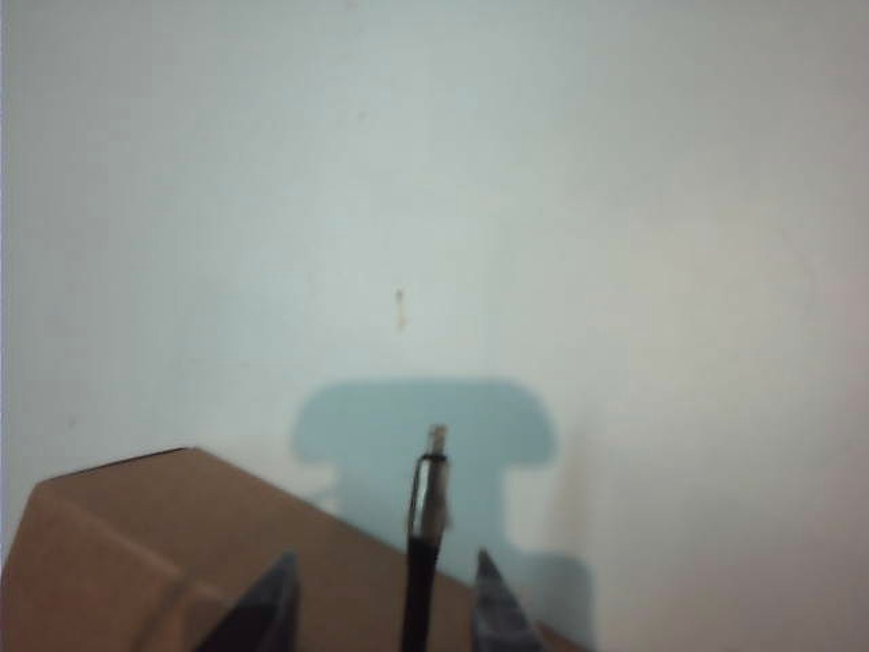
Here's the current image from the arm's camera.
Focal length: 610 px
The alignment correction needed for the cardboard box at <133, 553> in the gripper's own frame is 0.069 m left and 0.044 m down.
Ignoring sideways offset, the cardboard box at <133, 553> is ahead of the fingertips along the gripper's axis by 0.042 m.
